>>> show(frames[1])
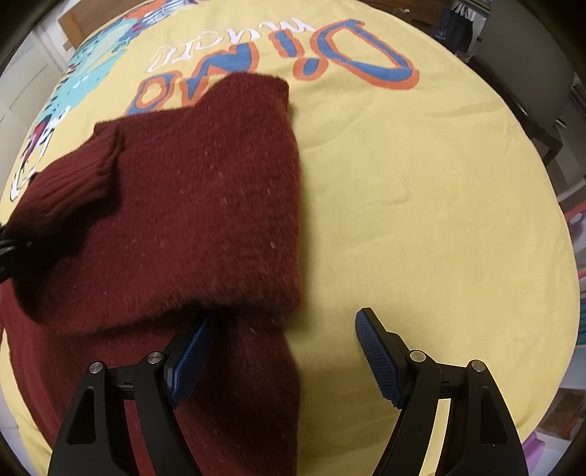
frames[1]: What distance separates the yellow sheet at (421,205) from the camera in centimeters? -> 13.2 cm
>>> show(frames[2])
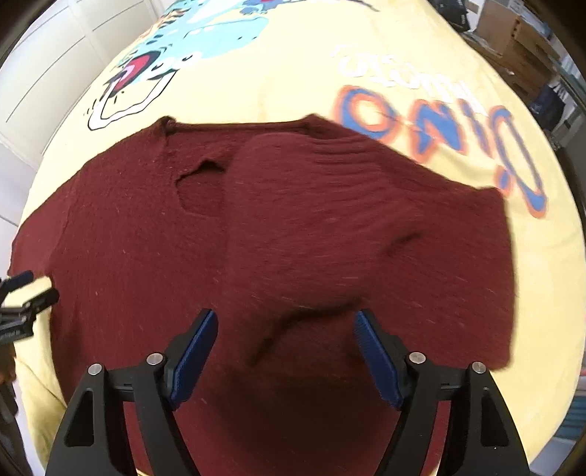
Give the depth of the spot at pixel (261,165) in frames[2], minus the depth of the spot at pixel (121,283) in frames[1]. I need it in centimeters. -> 5.5 cm
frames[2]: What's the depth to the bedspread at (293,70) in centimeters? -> 25.4 cm
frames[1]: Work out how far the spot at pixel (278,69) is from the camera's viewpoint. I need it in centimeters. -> 16.8 cm
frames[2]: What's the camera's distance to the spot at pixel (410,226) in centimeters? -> 15.0 cm
